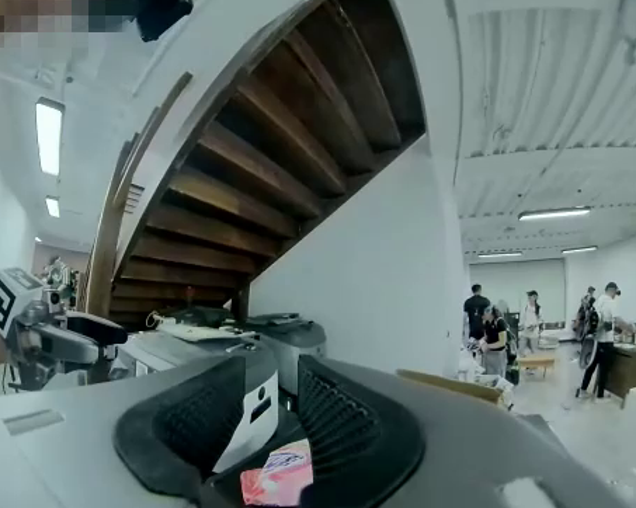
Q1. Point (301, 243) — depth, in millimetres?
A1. 1822 millimetres

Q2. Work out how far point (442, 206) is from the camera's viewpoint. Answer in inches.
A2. 57.4 inches

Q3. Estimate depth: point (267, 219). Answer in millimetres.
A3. 1461 millimetres

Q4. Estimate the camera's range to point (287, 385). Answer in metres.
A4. 1.081 metres

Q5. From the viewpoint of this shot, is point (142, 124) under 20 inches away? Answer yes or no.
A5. No

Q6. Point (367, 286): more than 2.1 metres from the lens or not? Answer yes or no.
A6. No

